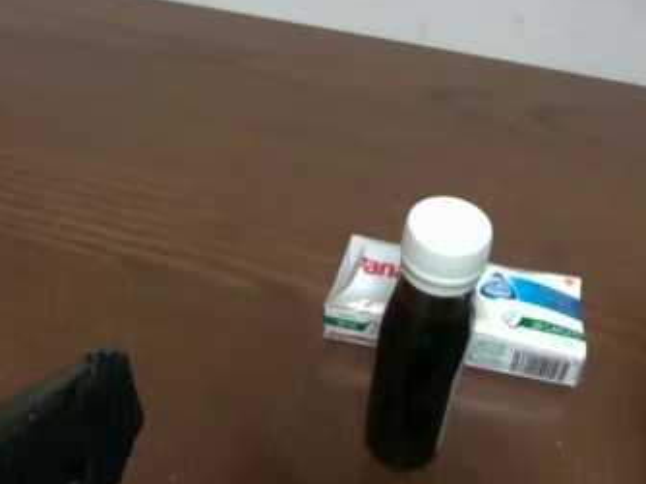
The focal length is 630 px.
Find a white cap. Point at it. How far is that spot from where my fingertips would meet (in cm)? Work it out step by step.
Where the fingertips would meet: at (412, 379), depth ≈ 9.5 cm
White cap: at (447, 241), depth ≈ 20.6 cm
Ahead = object depth − fingertip depth = 20.6 − 9.5 = 11.1 cm
Right of the fingertips ≈ 1.1 cm
Down from the fingertips ≈ -0.6 cm
Straight-line distance = √(ahead² + right² + down²) = √(11.1² + 1.1² + (-0.6)²) = 11.2 cm
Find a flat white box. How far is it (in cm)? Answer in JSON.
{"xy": [523, 328], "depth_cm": 28.4}
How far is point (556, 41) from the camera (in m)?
0.601
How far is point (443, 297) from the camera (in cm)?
21.1
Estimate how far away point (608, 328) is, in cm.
33.4
